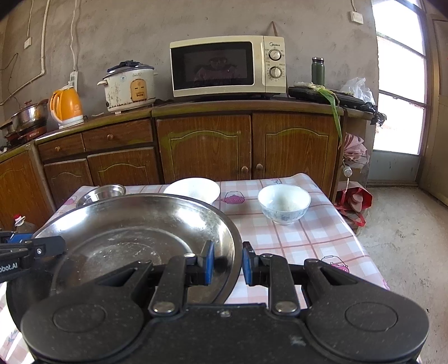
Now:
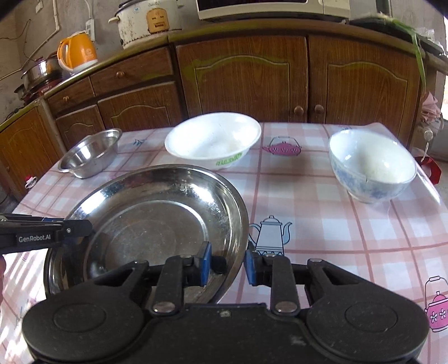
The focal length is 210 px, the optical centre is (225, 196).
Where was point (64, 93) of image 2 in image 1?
[55, 144]
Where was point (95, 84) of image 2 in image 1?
[87, 141]
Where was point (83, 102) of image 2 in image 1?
[73, 155]
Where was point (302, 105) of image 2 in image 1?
[247, 165]
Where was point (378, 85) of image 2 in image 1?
[304, 143]
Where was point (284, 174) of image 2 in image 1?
[234, 214]
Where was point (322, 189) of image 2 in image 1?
[256, 220]
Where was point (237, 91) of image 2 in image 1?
[201, 157]
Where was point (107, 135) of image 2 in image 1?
[112, 189]
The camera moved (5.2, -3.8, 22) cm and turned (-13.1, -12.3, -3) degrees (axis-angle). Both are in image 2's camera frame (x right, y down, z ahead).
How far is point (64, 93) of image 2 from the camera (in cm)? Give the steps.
Match in image 1: (55, 144)
Lens distortion: too large to triangulate
Depth by eye ≈ 64.4 cm
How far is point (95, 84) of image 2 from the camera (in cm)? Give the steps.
Match in image 1: (87, 141)
Lens distortion: too large to triangulate
Depth by eye ≈ 60.4 cm
